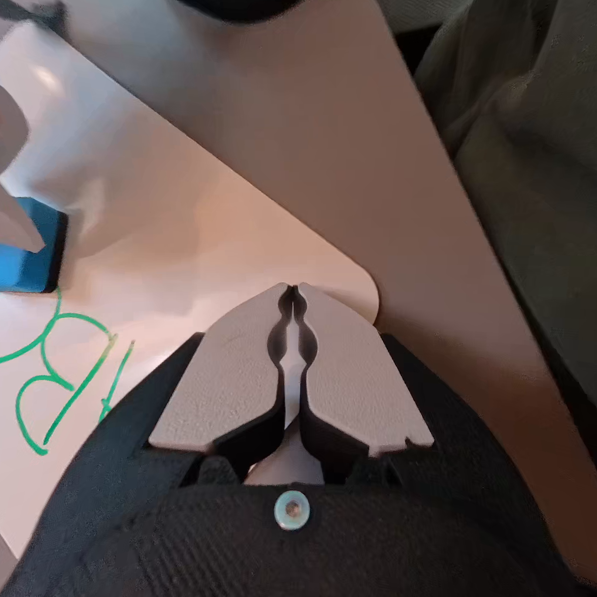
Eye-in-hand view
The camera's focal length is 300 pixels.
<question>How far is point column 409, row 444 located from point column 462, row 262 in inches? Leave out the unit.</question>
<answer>4.3</answer>
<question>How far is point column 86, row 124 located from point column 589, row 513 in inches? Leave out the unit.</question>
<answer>13.0</answer>
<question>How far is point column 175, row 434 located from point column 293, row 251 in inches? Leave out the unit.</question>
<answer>4.3</answer>
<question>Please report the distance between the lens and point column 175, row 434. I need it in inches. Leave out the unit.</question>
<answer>2.5</answer>
